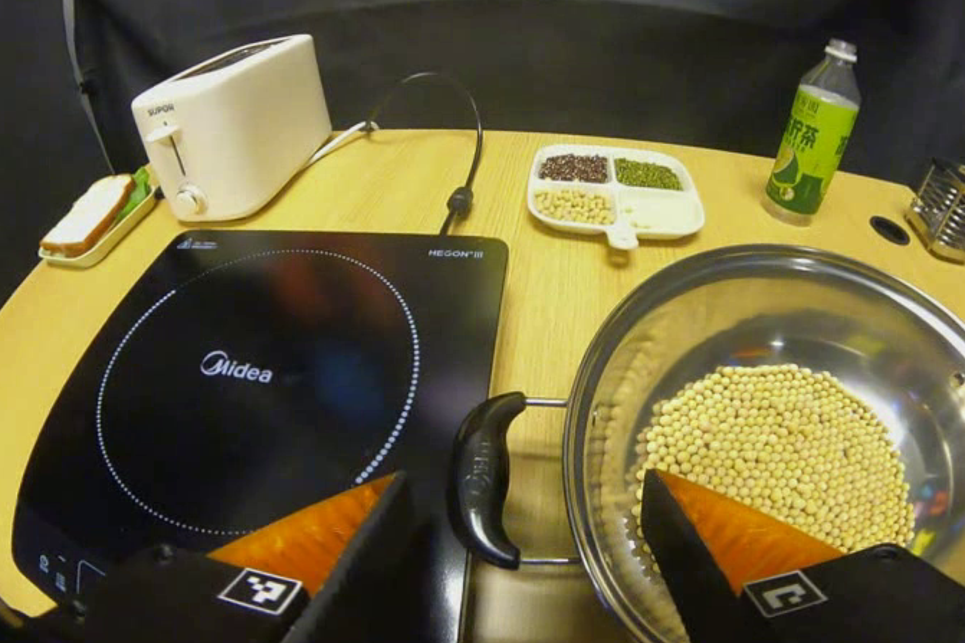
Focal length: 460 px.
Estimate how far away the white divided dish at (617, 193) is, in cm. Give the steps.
True size: about 15.3 cm
Opposite edges: (526, 187), (702, 207)
Size in pixels = sqrt((702 - 526)^2 + (207 - 187)^2) = 177 px
Depth = focal length * true size / size in pixels = 460 * 15.3 / 177 = 39.8 cm
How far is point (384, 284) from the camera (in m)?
0.240
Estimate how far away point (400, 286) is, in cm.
23.9
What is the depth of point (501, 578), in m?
0.164
